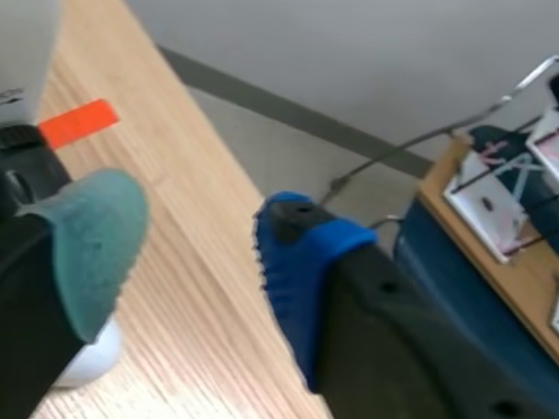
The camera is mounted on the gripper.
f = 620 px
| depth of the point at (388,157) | 1.61 m |
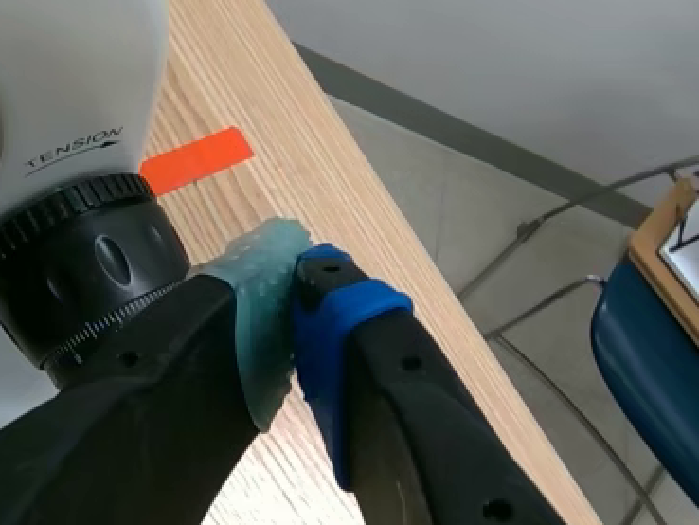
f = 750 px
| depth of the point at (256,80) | 0.43 m |
